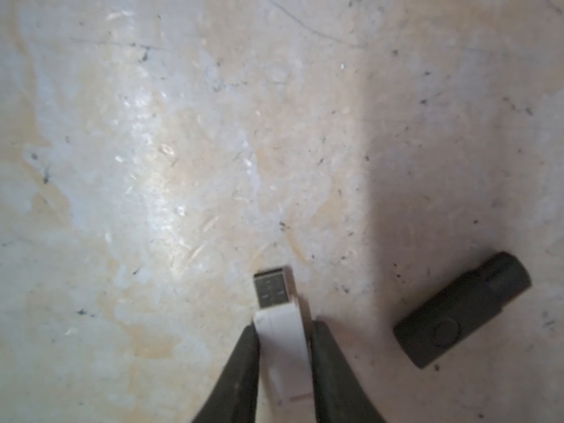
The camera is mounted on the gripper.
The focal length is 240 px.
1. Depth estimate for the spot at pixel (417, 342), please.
3.7in.
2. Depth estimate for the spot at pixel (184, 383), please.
4.0in.
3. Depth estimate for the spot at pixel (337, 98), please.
3.3in.
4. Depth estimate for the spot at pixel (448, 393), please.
4.3in.
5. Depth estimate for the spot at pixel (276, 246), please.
3.7in.
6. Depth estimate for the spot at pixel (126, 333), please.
3.8in.
